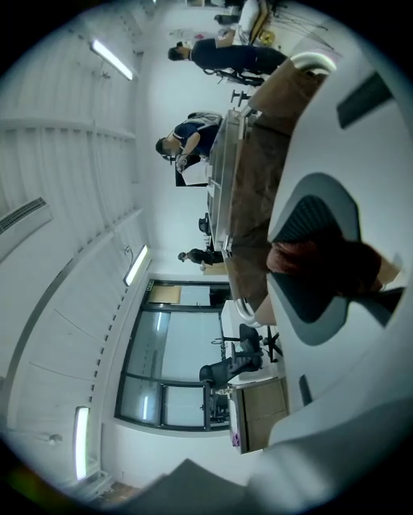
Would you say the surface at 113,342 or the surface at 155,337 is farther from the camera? the surface at 155,337
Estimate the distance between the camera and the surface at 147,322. 2.61 m
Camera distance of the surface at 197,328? 2.63 m
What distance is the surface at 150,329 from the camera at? 2.50 m
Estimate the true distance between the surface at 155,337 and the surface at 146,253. 2.42 m
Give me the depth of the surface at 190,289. 3.42 m
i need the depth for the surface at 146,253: 3.60 m
